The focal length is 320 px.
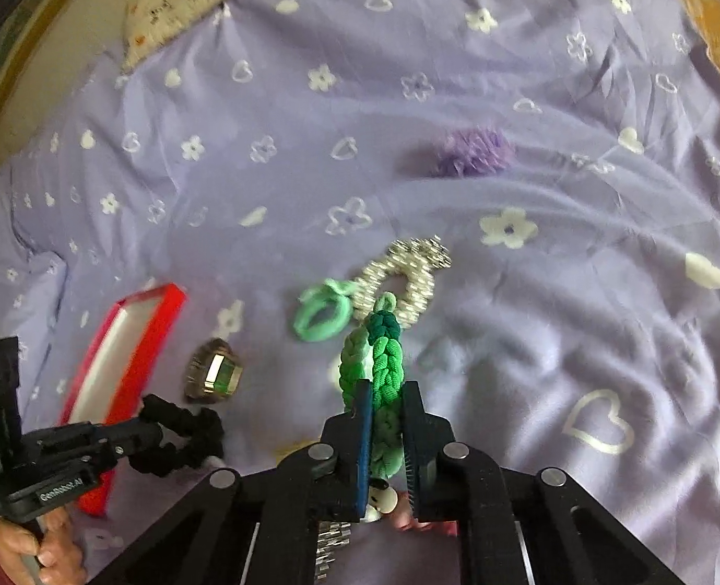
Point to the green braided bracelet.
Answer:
[377, 366]

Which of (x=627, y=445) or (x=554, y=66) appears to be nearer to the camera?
(x=627, y=445)

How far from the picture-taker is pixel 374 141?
37.1 centimetres

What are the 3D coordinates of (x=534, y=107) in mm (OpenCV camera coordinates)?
(221, -245, 322)

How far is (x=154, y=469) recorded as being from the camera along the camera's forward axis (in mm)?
164

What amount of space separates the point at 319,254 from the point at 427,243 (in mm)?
95

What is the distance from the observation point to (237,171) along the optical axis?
45.9 centimetres

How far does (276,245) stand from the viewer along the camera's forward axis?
12.31 inches

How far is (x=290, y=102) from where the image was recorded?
42.5 centimetres

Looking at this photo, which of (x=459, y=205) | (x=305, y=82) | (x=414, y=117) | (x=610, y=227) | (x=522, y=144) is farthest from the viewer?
(x=305, y=82)

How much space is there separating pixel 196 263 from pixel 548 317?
393mm

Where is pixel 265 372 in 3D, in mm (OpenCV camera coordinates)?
(-68, 57, 219)

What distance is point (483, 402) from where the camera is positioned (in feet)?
0.474

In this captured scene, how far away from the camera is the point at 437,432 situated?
0.266 ft

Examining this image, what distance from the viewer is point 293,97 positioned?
16.61 inches

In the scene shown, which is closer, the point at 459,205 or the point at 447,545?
the point at 447,545

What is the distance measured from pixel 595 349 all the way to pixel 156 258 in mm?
581

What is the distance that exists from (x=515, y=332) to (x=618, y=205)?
150 mm
